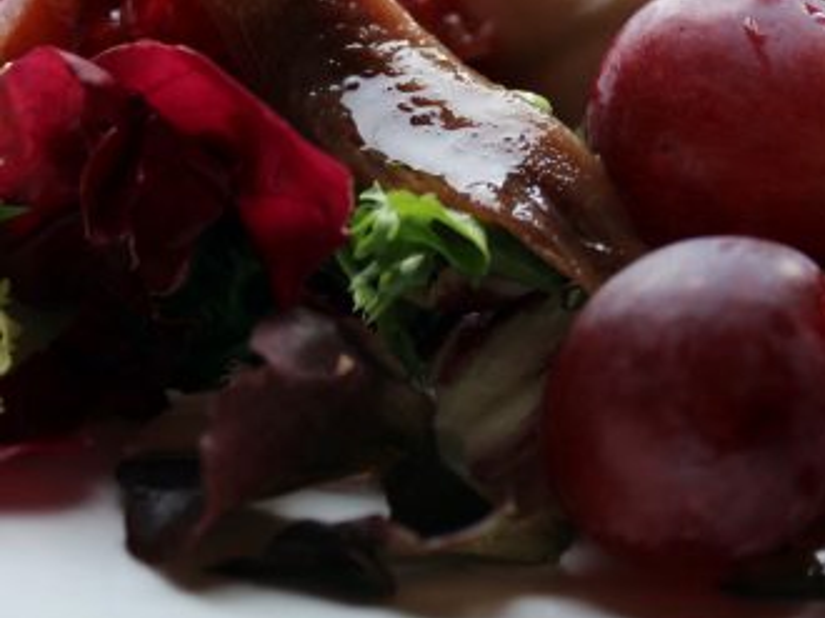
Find the difference in distance from the camera, the point at (68, 18) versus the red grape located at (706, 401). Report lengths in millimetres.
35 millimetres
Measure how much further back the brown anchovy strip located at (343, 41) is relative to the point at (646, 444). Report lengths in millimetres.
30 millimetres
what is distance of the point at (198, 281) to the camera
Report lengths in millimetres.
204 millimetres
From where this photo was taken, how far away is the point at (343, 3) in millimetres?
210 millimetres
